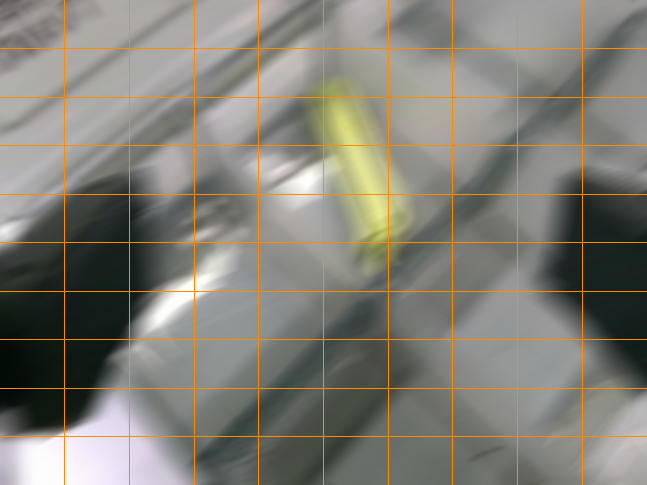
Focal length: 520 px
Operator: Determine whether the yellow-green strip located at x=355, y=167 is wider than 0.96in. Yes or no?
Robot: No
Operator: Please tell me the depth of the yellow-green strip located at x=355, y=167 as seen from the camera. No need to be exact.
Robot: 6in
